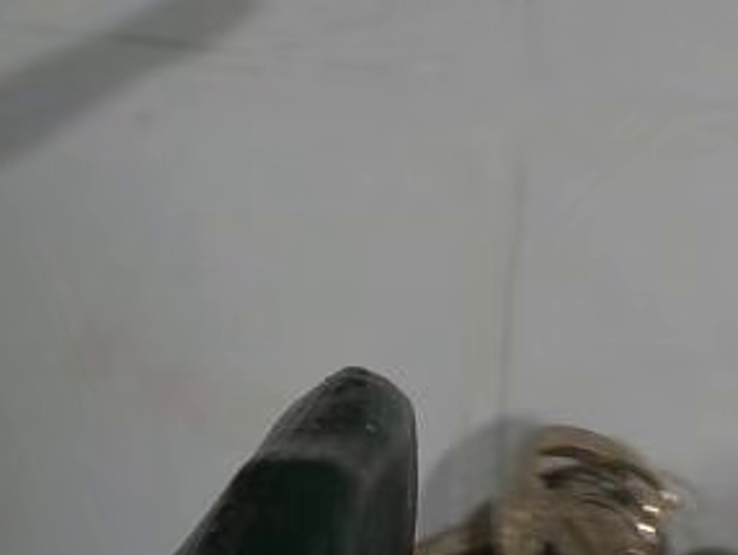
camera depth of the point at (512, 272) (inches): 5.6
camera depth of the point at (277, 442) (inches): 3.3
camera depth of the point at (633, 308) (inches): 5.3
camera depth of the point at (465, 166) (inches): 6.3
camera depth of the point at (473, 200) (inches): 6.0
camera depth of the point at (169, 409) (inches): 5.4
